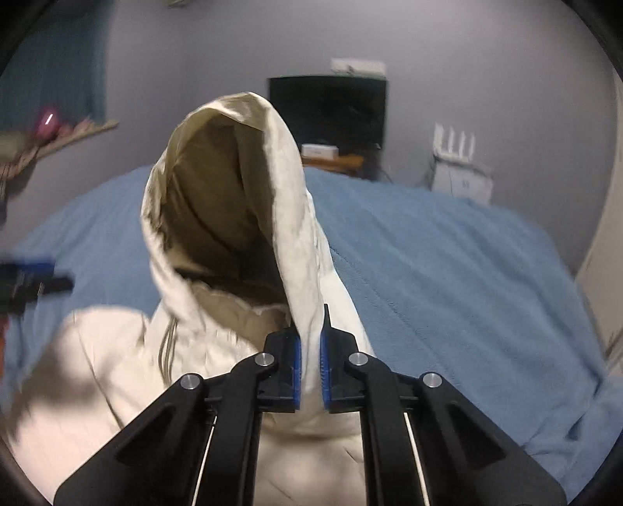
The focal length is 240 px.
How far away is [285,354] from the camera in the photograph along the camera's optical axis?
0.084 meters

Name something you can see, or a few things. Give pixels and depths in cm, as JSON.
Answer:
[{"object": "blue blanket", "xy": [448, 272], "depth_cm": 33.2}, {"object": "hood", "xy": [233, 201], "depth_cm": 23.5}]

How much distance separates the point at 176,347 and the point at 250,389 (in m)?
0.163

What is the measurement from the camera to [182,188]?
0.235 metres

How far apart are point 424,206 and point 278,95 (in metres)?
1.209

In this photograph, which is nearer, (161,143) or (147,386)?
(147,386)

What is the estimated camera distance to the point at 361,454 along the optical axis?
0.133m

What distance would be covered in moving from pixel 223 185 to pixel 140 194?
581 millimetres

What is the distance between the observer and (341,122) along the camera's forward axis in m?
1.224

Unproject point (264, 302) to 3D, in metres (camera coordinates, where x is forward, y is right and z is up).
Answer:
(0.246, -0.049, -0.052)

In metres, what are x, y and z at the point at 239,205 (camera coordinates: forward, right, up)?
(0.237, -0.074, 0.049)

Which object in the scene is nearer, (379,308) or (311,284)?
(311,284)

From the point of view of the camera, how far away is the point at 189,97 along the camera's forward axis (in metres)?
1.611

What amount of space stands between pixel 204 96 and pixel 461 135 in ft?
6.376

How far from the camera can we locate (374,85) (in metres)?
1.036

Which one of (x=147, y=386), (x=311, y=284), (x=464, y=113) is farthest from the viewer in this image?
(x=464, y=113)

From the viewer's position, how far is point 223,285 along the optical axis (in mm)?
267

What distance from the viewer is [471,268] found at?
338 mm
